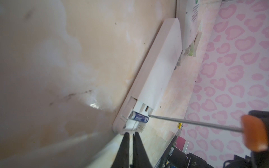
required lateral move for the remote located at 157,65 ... Right
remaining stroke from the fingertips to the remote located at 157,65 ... 3.2 cm
